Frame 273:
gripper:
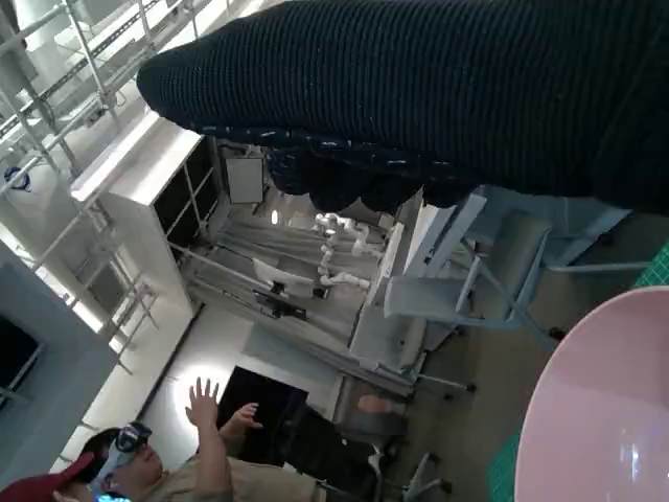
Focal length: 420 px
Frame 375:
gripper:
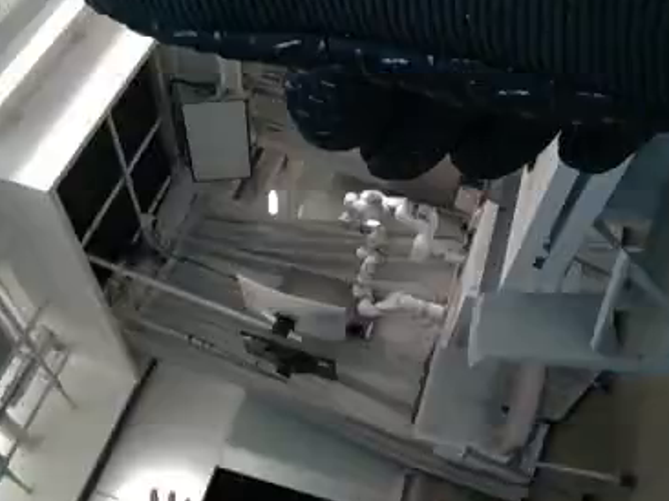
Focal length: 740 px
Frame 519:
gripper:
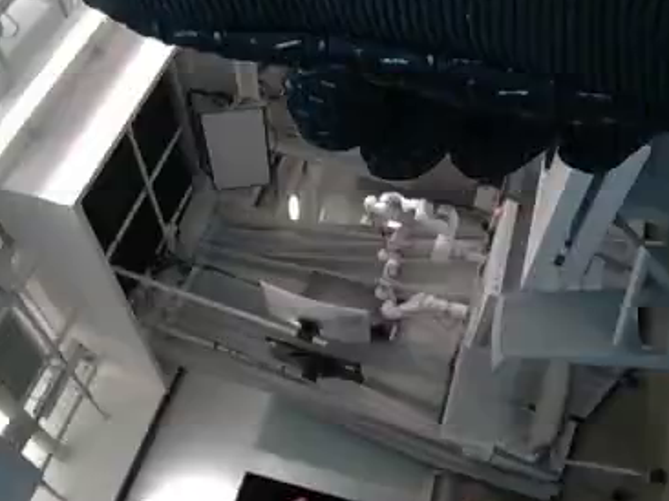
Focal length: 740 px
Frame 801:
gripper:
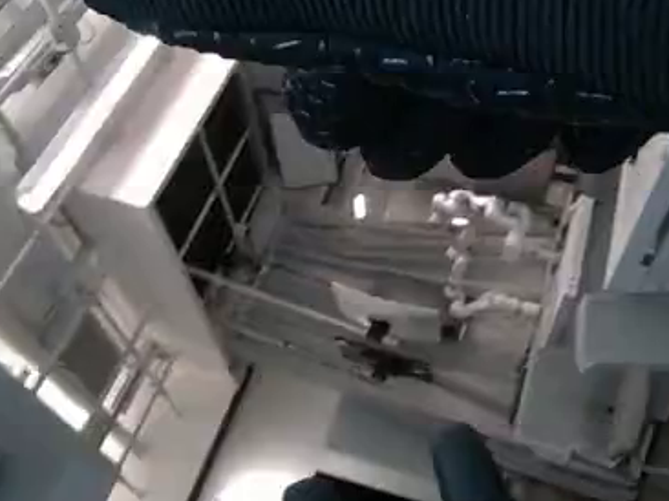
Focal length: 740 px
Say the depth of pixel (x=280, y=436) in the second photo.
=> 433.2 cm
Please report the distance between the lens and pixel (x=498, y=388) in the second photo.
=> 313.3 cm
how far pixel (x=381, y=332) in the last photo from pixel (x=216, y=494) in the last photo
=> 150.1 cm
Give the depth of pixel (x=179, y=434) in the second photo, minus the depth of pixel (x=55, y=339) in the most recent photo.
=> 80.8 cm
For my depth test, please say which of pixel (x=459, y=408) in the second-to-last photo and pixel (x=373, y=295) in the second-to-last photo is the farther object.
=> pixel (x=373, y=295) in the second-to-last photo
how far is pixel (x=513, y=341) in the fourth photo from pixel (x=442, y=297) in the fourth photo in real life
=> 47.5 cm
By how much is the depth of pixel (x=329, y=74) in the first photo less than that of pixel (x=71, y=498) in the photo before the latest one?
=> 415.3 cm
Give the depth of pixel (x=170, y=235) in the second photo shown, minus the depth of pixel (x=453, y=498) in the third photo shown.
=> 68.2 cm
